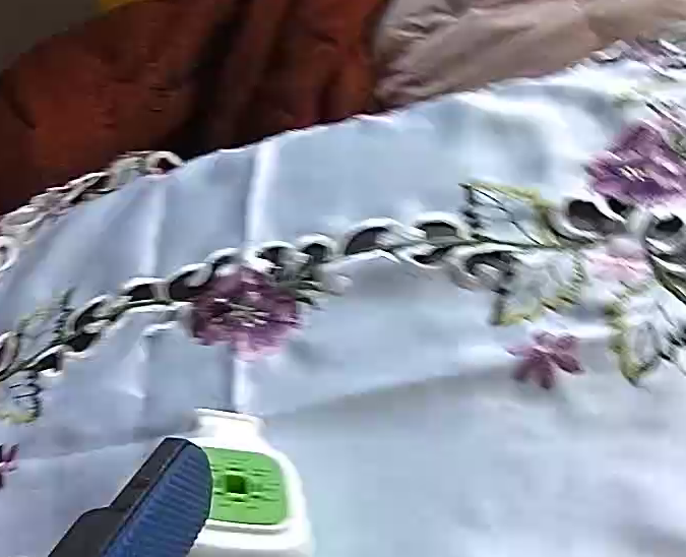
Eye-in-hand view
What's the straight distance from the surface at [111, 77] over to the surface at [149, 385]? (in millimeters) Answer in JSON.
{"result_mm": 500}
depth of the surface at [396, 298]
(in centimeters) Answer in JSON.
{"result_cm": 27.4}
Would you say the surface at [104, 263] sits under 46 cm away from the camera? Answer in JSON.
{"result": true}
